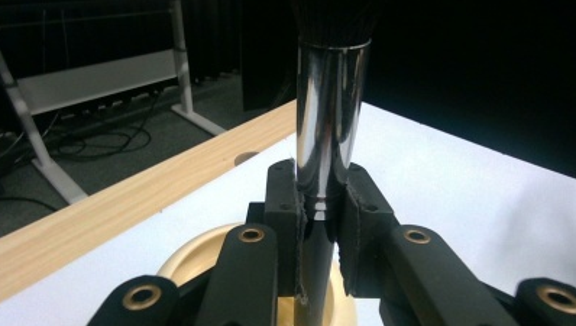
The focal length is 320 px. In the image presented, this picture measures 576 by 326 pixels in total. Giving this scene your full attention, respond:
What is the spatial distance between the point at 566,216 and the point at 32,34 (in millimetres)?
1865

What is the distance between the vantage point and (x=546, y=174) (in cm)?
41.3

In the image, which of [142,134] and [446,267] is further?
[142,134]

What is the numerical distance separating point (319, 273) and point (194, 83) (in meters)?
2.184

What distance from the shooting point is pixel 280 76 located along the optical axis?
4.629 ft

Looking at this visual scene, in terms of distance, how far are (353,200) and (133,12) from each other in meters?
1.814

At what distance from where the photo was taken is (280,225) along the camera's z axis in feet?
0.253

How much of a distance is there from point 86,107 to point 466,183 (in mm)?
1958

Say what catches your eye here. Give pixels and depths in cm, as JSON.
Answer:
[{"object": "makeup brush", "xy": [327, 138], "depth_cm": 7.7}]

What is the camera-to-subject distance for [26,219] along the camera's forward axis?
116.0cm

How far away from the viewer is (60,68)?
144.9 centimetres

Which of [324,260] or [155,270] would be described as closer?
[324,260]

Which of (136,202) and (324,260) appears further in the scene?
(136,202)

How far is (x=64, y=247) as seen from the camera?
0.297 metres

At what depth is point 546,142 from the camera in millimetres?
635

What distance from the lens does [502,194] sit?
1.233 ft

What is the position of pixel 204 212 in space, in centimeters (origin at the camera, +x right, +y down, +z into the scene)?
(-8.5, 5.0, 32.0)

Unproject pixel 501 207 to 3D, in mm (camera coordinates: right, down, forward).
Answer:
(244, 51, 357)
